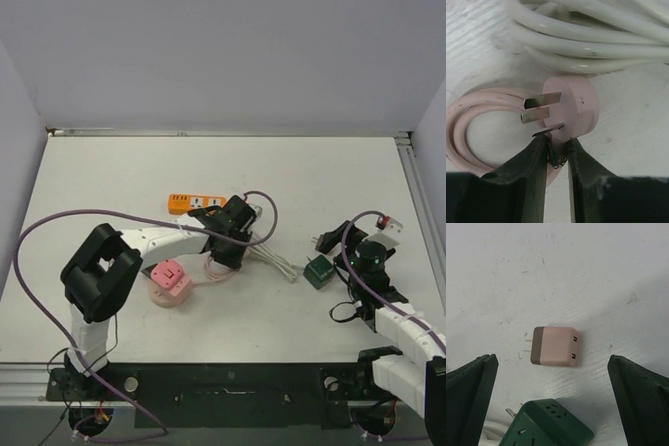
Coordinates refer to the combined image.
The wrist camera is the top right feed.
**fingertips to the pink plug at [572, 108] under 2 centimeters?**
no

